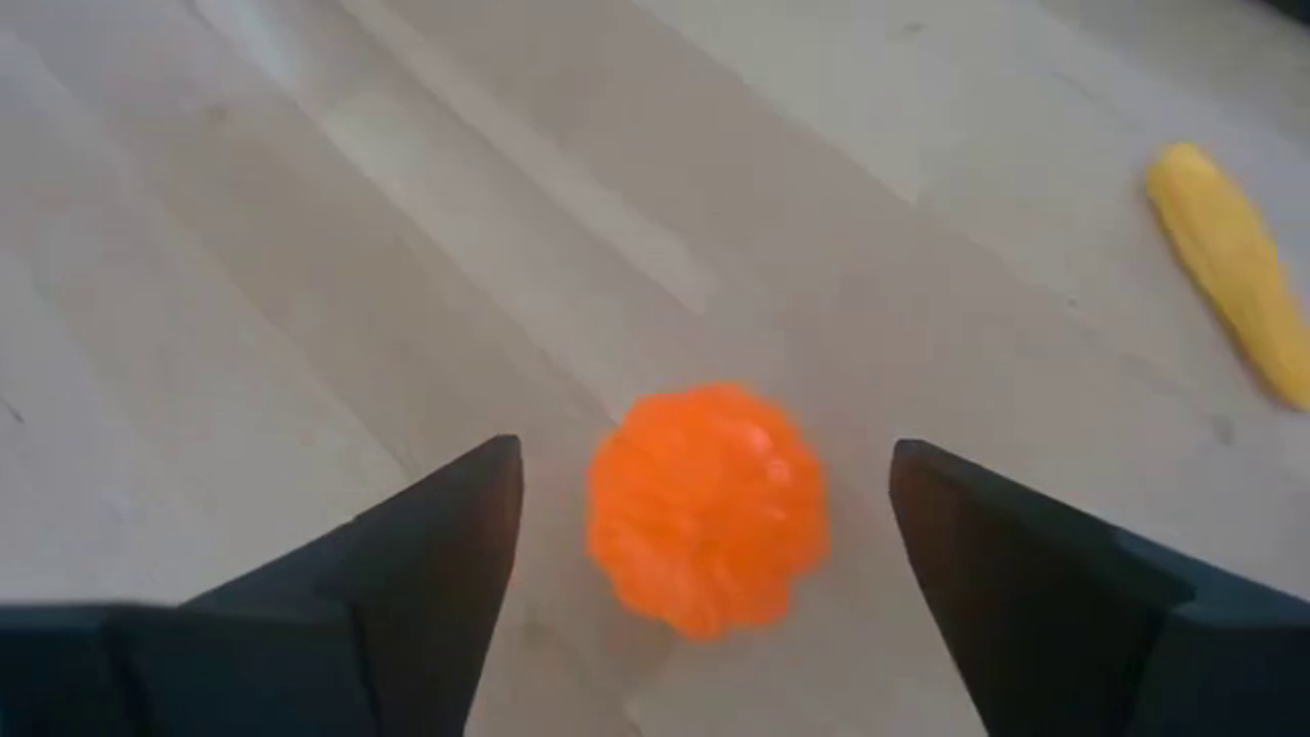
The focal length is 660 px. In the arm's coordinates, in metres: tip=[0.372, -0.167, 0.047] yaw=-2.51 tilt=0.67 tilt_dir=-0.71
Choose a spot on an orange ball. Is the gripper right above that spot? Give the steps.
Orange ball: pixel (705, 508)
Going straight down, the gripper lands at: (727, 494)
Gap right in the picture ≈ -0.005 m
Gap up in the picture ≈ -0.003 m
Picture right, in the arm's axes = (cos(yaw), sin(yaw)) = (cos(-2.51), sin(-2.51)) = (-0.807, -0.590)
Picture up, in the arm's axes = (-sin(yaw), cos(yaw)) = (0.590, -0.807)
Move = gap right × picture right + gap up × picture up = -0.005 × (-0.807, -0.590) + (-0.003) × (0.590, -0.807) = (0.002, 0.005) m
Target = tip + move = (0.372, -0.167) + (0.002, 0.005) = (0.374, -0.162) m
Length of the move = √(0.002² + 0.005²) = 0.005 m
Lined up (within 0.02 m)? 0.005 < 0.02, so yes
